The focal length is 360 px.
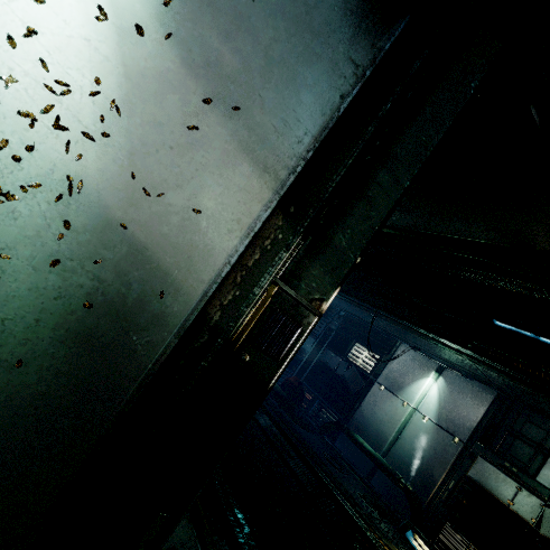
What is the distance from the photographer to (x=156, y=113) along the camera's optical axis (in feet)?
3.40

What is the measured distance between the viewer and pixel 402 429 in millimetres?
11642

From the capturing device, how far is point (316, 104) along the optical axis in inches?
50.4

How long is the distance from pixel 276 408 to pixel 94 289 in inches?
464

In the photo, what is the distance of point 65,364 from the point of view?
1.09 metres

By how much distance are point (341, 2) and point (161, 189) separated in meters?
0.90

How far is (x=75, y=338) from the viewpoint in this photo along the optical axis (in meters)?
1.08

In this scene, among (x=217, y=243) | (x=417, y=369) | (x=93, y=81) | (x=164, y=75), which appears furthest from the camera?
(x=417, y=369)

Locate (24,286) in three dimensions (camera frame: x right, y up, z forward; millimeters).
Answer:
(-719, -31, 982)

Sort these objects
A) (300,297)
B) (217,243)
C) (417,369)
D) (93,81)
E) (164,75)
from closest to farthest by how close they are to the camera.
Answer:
1. (93,81)
2. (164,75)
3. (217,243)
4. (300,297)
5. (417,369)

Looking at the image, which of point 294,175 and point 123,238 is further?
point 294,175

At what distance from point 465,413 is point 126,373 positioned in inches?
463

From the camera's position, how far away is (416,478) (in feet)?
34.9

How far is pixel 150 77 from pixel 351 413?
13.7m

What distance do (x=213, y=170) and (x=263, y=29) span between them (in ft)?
1.56

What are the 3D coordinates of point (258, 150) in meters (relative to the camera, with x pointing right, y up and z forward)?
(-0.06, 0.43, 1.22)

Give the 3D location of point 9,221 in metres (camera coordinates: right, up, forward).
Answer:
(-0.72, 0.15, 0.93)

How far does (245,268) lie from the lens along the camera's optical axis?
131cm

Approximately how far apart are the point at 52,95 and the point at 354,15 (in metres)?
1.04

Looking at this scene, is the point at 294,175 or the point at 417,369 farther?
the point at 417,369

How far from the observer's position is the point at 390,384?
41.8ft

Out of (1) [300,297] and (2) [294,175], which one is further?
(1) [300,297]

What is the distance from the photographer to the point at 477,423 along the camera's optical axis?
10376 millimetres
